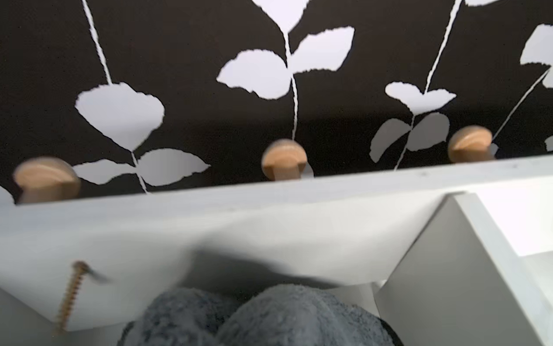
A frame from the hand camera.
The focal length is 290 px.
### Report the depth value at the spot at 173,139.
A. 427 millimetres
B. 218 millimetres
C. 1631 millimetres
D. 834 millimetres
A

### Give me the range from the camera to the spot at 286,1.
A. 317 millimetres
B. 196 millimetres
A

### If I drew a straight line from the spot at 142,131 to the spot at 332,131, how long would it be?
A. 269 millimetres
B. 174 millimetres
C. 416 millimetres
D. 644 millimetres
A

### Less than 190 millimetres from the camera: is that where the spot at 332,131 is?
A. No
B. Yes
A

